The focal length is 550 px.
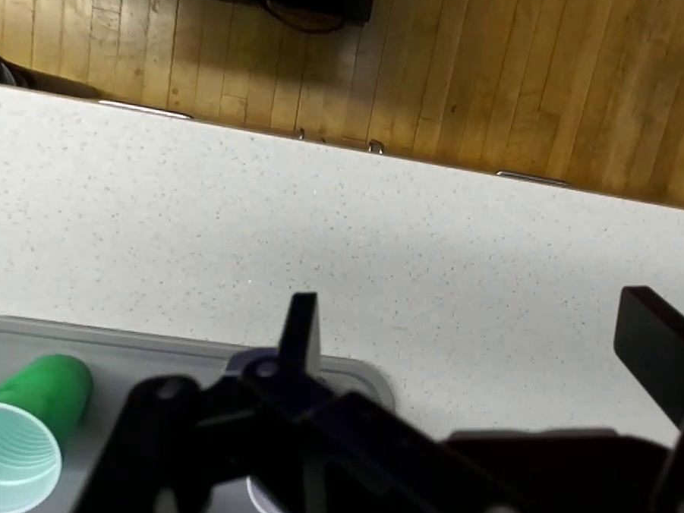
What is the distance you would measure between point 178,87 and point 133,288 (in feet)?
3.046

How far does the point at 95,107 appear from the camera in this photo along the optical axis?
458mm

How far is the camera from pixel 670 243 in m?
0.537

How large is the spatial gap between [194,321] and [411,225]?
219 millimetres

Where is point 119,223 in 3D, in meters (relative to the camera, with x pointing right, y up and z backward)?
(-0.192, 0.029, -0.487)

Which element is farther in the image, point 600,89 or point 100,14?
point 600,89

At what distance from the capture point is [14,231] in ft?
1.578

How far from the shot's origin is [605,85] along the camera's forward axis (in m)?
1.359

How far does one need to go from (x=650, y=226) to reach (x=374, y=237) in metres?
0.273

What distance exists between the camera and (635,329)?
147 mm

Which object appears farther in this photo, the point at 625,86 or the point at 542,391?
the point at 625,86

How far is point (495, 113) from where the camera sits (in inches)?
53.45

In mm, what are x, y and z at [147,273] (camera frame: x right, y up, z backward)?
(-172, -15, -500)

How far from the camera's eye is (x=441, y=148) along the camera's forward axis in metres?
1.373

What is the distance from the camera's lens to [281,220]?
0.498 metres

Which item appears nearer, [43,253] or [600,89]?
[43,253]

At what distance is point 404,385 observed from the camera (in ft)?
1.811

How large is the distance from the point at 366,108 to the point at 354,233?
89.6 centimetres

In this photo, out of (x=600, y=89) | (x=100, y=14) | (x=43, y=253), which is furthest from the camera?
(x=600, y=89)

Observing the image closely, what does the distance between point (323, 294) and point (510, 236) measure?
18.5 cm

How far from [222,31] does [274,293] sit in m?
0.961

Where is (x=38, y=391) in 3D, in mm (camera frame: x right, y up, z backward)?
(-231, -103, -435)

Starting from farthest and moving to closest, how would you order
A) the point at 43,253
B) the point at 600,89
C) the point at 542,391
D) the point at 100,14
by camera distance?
the point at 600,89 > the point at 100,14 > the point at 542,391 > the point at 43,253
